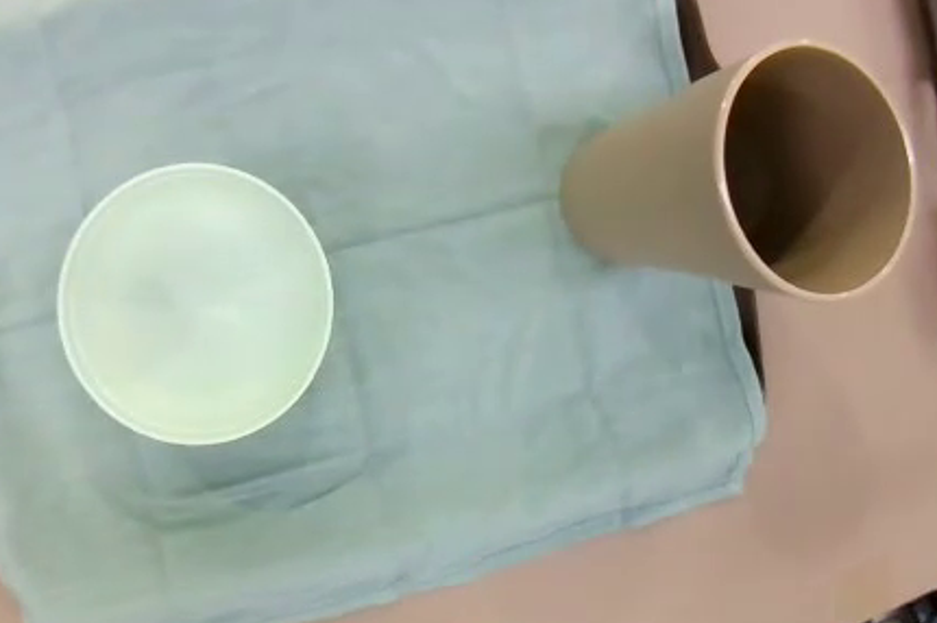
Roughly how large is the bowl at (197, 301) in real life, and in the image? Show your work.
Actual size ≈ 11.6 cm
Opposite edges: (195, 164), (195, 443)
Size in the image = 443 − 164 = 279 px
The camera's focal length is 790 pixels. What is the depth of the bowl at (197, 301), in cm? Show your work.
Depth = focal length × actual size / size in the image = 790 × 11.6 / 279 = 32.8 cm
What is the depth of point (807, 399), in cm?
42.5
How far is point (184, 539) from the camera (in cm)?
37.0
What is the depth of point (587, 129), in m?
0.36
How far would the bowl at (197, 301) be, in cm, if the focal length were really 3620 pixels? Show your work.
Depth = focal length × actual size / size in the image = 3620 × 11.6 / 279 = 150.5 cm
